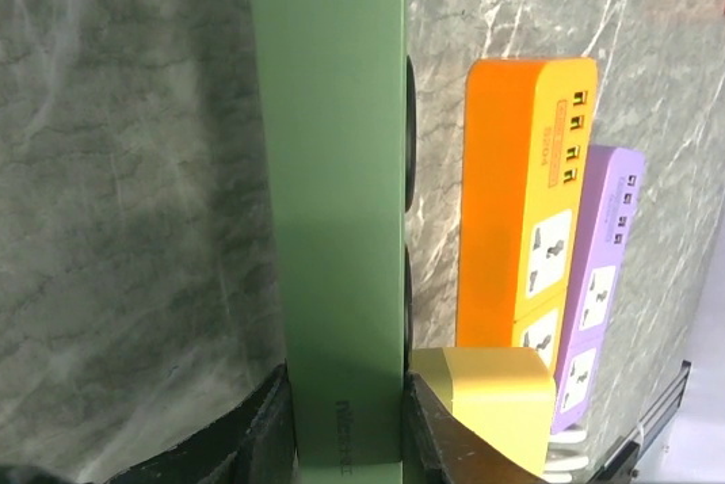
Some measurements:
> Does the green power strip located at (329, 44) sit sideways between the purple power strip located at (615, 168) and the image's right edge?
No
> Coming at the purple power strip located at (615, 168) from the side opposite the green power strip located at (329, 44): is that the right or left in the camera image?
Right
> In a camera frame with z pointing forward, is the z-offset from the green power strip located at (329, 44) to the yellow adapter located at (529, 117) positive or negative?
Positive
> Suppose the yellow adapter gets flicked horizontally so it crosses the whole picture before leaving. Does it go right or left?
Left
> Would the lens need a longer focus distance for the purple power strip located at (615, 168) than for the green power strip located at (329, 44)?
Yes
